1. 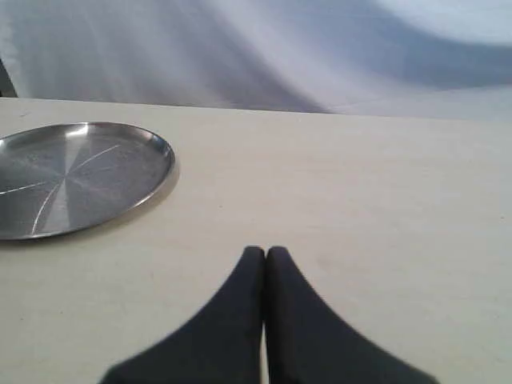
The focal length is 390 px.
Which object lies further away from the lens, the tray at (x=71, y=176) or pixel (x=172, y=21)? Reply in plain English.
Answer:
Pixel (x=172, y=21), it's more distant.
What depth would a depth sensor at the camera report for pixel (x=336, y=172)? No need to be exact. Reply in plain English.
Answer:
About 515 millimeters.
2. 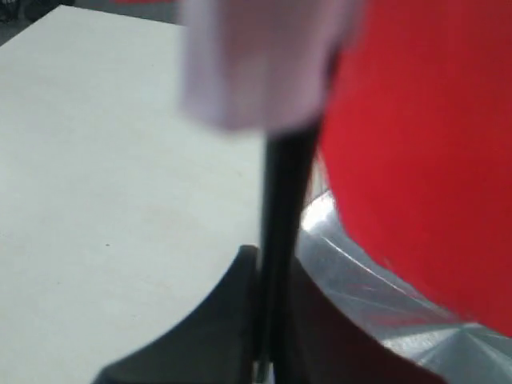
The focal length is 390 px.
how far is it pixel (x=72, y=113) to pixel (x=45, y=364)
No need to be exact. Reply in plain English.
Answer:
They're about 287 millimeters apart.
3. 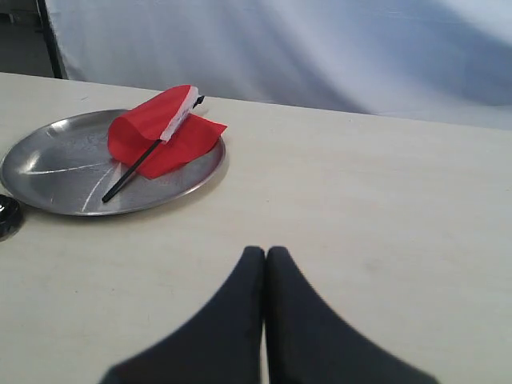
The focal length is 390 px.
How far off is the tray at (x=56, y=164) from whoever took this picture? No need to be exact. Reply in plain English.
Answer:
It's about 483 millimeters away.
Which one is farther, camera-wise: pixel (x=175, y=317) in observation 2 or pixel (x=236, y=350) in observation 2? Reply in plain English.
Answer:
Pixel (x=175, y=317) in observation 2 is the farther one.
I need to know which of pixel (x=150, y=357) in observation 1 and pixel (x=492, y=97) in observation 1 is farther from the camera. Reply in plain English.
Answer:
pixel (x=492, y=97) in observation 1
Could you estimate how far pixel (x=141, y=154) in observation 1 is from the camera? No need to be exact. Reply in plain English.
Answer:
About 533 millimeters.
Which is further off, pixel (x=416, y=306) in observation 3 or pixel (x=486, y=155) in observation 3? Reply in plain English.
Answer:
Pixel (x=486, y=155) in observation 3, by depth.
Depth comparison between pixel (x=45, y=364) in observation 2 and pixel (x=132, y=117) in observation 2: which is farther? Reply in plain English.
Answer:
Pixel (x=132, y=117) in observation 2 is further away.
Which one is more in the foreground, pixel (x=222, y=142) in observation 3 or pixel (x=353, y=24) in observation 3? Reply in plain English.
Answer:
Pixel (x=222, y=142) in observation 3, I think.
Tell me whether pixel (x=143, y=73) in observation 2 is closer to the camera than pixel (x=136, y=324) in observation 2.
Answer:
Nope.
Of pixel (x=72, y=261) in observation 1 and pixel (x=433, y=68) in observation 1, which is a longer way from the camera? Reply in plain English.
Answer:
That would be pixel (x=433, y=68) in observation 1.
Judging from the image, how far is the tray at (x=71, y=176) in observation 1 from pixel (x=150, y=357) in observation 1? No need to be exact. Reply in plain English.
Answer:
About 474 millimeters apart.
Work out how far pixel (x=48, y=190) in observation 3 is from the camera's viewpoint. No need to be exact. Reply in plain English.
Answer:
About 437 millimeters from the camera.
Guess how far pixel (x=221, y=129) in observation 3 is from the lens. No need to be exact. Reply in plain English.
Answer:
547 millimeters from the camera.
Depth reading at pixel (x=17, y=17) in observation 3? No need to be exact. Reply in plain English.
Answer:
Maybe 3220 millimeters.
